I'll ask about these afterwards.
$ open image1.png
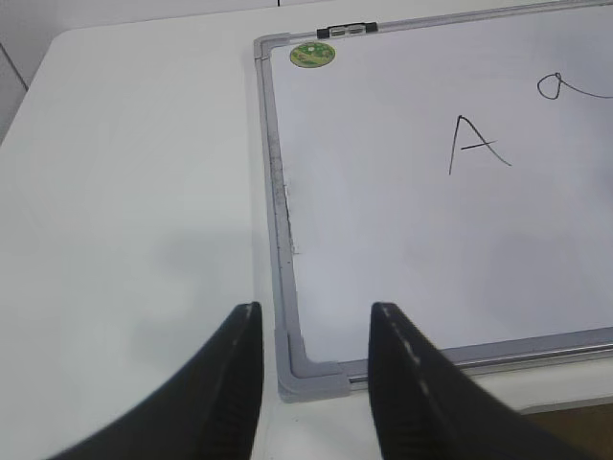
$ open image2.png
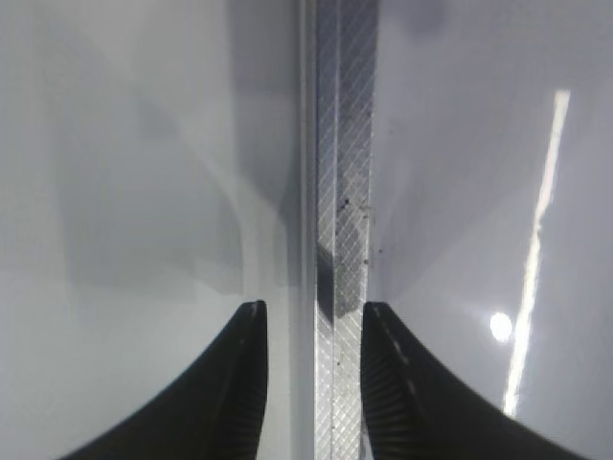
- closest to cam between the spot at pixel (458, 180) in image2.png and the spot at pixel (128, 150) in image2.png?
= spot at pixel (128, 150) in image2.png
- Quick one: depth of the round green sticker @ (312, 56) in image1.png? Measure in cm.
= 56.6
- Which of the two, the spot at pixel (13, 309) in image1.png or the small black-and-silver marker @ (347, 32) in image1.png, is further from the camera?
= small black-and-silver marker @ (347, 32) in image1.png
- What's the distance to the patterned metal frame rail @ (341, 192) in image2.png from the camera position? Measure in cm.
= 12.7
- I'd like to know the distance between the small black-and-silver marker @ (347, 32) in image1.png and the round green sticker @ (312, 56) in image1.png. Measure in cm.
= 6.5
